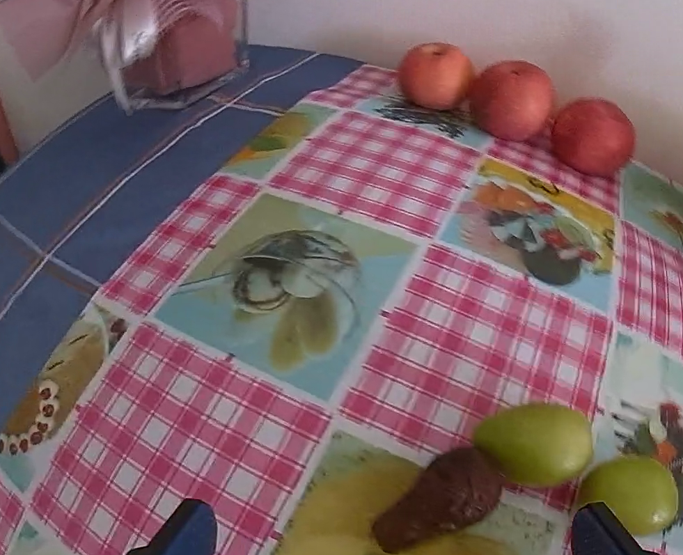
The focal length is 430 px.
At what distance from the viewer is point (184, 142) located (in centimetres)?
33.9

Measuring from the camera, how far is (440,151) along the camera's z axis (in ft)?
1.035

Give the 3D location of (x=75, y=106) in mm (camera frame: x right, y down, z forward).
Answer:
(-324, -228, 423)

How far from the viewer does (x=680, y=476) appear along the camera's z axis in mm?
156

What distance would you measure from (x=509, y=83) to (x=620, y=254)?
0.547 ft

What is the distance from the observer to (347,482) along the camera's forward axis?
0.165 meters

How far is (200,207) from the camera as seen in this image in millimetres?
280

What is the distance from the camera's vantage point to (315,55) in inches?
18.32

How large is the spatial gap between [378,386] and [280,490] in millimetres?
66

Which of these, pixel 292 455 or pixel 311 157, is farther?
pixel 311 157

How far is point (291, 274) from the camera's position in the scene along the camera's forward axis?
23.9 cm

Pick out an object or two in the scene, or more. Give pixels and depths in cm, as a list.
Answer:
- dark avocado [439, 500]: 13.7 cm
- checked tablecloth [397, 180]: 29.0 cm

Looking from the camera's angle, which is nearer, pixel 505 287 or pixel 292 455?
pixel 292 455

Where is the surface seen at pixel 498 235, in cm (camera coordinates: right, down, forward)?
(9.8, -3.0, 25.7)

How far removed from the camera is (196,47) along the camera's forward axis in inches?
14.06

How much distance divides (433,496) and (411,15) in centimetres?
45.0

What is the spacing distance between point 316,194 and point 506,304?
14.0cm

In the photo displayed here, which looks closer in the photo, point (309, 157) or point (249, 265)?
point (249, 265)
